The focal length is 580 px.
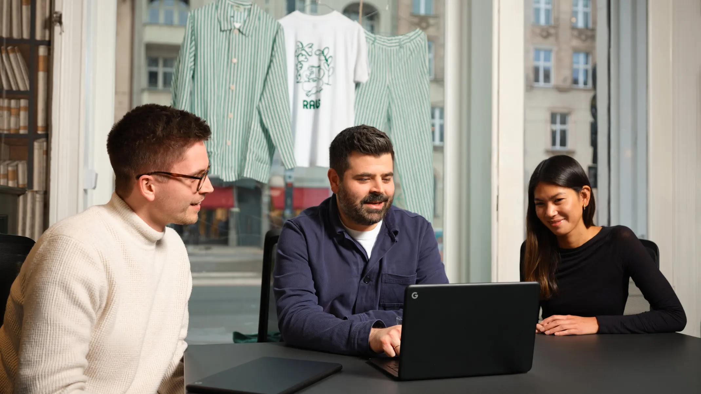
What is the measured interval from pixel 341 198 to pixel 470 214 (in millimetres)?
1609

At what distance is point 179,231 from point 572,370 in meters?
2.28

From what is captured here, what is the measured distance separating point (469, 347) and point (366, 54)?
2.25 metres

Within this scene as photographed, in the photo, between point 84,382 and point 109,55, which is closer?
point 84,382

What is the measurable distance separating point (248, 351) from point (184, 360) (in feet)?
0.46

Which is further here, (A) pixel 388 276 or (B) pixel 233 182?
(B) pixel 233 182

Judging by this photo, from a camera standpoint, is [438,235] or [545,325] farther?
[438,235]

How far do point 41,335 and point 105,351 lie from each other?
0.16m

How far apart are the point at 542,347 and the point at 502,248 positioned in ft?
5.42

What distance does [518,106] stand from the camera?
119 inches

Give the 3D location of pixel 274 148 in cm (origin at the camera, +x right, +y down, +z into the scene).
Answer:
(-39, -25, 294)

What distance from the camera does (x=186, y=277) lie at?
1.40 metres

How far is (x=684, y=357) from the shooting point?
4.25ft

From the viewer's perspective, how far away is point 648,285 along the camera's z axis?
5.85ft

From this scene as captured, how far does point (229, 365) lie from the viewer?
1.18m

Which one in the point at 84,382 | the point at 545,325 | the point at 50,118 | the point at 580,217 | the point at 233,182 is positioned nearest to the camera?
the point at 84,382

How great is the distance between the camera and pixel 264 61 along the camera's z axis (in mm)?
2910

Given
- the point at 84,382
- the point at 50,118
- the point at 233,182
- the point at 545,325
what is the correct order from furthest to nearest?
the point at 233,182
the point at 50,118
the point at 545,325
the point at 84,382

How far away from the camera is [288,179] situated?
308 centimetres

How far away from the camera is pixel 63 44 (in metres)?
2.56

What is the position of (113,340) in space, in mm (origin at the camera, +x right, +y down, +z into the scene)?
(-459, 279, 1115)

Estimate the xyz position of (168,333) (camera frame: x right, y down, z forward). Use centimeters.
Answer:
(-41, 31, 131)

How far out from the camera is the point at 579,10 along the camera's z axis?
3.28 meters
